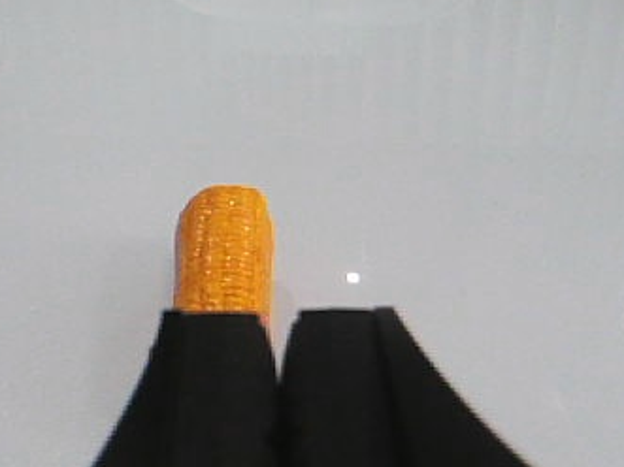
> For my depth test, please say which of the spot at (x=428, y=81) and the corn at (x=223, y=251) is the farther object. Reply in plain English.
Between the spot at (x=428, y=81) and the corn at (x=223, y=251), the one lying at greater depth is the spot at (x=428, y=81).
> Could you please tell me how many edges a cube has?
A cube has twelve edges.
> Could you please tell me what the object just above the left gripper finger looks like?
It looks like an orange-yellow ear of corn, possibly a toy one.
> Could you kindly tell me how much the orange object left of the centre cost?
I'm sorry, but I can't tell its price from a photo.
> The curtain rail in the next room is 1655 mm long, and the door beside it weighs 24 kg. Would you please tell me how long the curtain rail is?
1655 mm
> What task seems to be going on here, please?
The gripper seems to be reaching for the ear of corn, perhaps to pick it up.
